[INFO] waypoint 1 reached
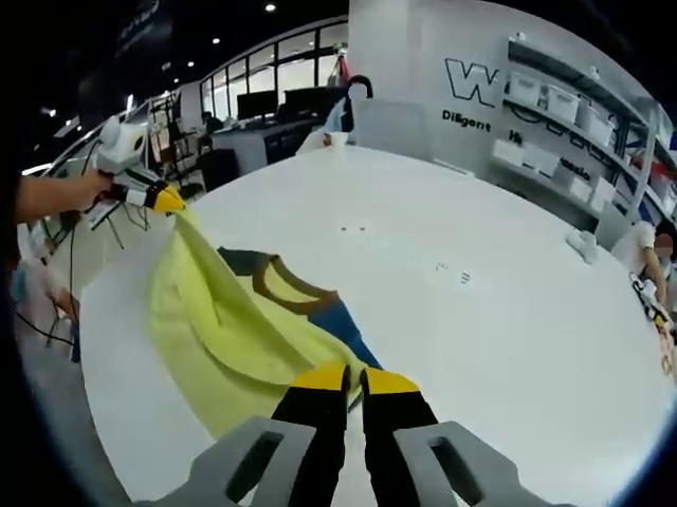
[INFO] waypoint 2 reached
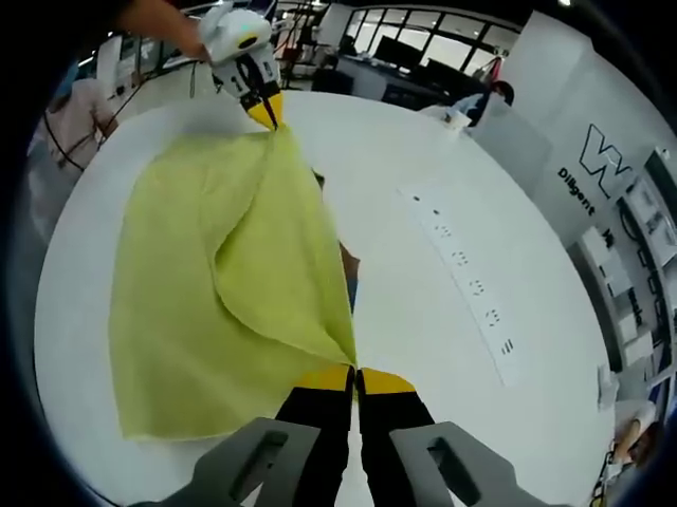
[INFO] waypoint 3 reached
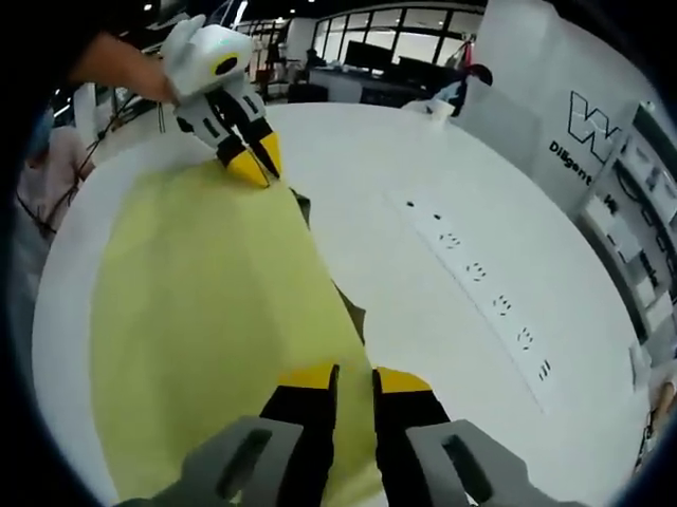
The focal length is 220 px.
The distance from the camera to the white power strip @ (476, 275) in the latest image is 19 cm.
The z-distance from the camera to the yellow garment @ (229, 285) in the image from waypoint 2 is 14 cm.
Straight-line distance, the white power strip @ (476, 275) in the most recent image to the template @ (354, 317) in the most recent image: 13 cm.
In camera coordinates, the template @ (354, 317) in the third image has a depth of 14 cm.
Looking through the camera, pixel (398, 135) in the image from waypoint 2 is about 42 cm away.
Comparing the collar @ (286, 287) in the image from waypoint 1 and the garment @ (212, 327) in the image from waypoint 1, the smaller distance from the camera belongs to the garment.
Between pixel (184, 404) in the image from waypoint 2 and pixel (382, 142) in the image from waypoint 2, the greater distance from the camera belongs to pixel (382, 142) in the image from waypoint 2.
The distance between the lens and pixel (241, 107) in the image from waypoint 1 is 194 cm.
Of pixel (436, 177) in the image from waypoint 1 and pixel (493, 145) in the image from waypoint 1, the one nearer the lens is pixel (436, 177) in the image from waypoint 1.
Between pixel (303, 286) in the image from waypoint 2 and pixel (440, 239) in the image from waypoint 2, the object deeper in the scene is pixel (440, 239) in the image from waypoint 2.
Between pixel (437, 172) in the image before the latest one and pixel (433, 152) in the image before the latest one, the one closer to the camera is pixel (437, 172) in the image before the latest one.
